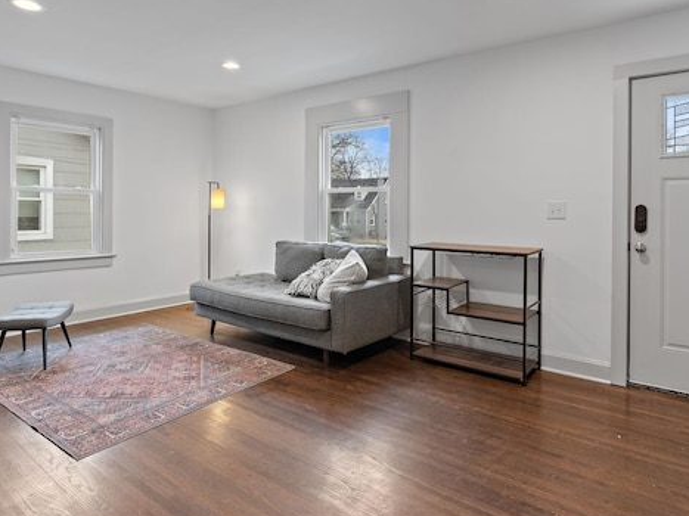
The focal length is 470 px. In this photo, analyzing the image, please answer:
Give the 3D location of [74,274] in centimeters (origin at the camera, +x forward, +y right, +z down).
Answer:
(498, -283, 18)

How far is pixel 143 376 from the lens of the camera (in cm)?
336

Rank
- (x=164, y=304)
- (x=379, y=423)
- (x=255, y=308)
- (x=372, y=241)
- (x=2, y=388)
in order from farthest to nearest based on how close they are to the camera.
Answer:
(x=164, y=304)
(x=372, y=241)
(x=255, y=308)
(x=2, y=388)
(x=379, y=423)

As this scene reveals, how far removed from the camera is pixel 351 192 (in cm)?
481

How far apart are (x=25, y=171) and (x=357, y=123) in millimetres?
3381

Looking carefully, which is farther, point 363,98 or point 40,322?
point 363,98

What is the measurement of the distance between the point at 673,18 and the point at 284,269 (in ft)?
12.0

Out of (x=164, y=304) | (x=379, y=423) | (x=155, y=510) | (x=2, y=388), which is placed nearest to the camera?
(x=155, y=510)

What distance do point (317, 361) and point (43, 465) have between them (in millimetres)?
1978

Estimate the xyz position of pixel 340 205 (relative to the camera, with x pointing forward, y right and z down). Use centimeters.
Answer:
(494, -4, -55)

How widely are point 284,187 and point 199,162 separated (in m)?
1.44

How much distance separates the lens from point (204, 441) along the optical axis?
2.44 m

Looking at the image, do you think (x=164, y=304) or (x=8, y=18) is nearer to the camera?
(x=8, y=18)

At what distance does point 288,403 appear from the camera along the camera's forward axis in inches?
116

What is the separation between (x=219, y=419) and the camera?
2700 mm

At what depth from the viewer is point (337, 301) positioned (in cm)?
351

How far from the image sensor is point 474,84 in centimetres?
382

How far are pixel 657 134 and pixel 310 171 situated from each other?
3.12 metres

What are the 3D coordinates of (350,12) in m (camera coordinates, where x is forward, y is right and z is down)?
(3.10, 0.04, -1.61)

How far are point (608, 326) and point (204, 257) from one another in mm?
4774

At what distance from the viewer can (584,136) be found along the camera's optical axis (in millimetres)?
3319

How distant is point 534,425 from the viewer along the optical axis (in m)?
2.62
